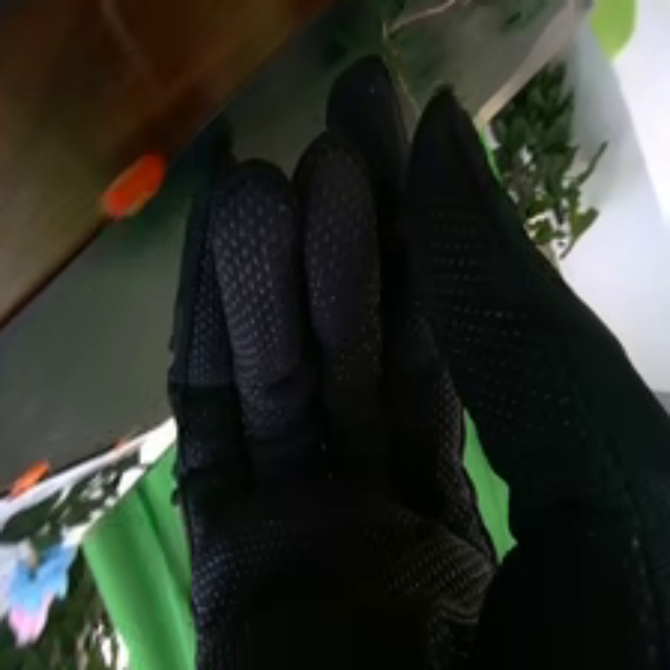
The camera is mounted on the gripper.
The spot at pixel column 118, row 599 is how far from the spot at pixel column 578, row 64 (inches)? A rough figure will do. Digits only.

140

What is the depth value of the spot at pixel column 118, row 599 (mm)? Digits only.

1344

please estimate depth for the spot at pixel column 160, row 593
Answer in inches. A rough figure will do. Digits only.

55

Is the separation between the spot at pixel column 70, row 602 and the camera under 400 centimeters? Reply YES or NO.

YES

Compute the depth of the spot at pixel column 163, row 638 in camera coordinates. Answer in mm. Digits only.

1394

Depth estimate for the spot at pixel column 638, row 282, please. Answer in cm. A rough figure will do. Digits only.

281

